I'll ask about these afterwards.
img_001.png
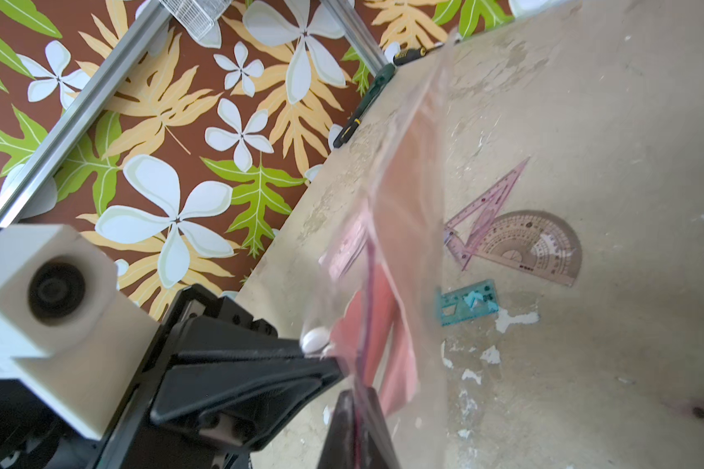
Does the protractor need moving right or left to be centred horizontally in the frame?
left
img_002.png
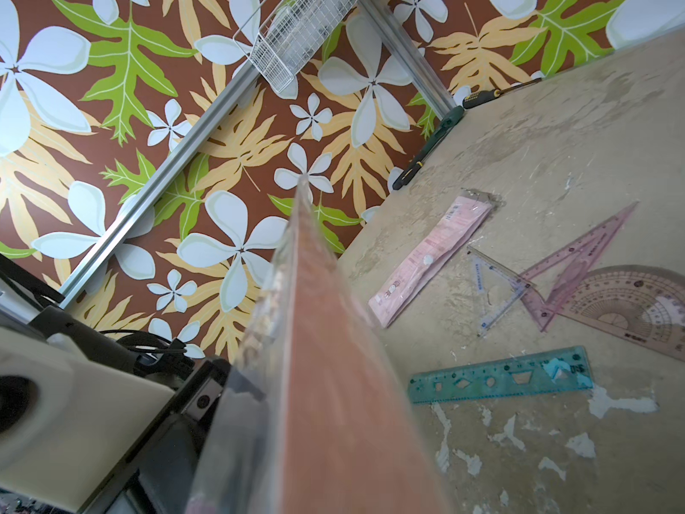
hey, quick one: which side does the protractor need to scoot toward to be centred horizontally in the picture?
left
